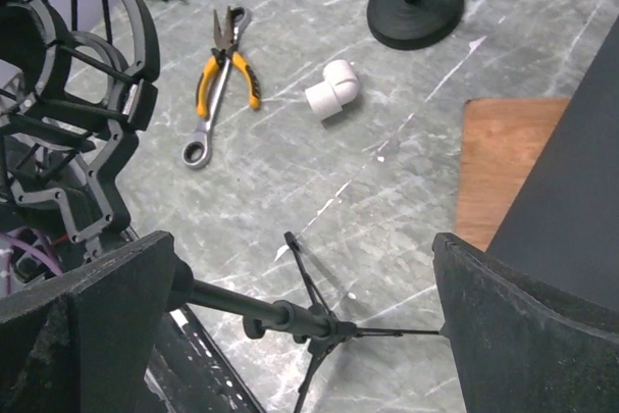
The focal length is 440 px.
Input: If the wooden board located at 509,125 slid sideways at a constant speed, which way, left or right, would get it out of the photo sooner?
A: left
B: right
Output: B
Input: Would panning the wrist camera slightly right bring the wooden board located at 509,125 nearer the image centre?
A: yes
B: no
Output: A
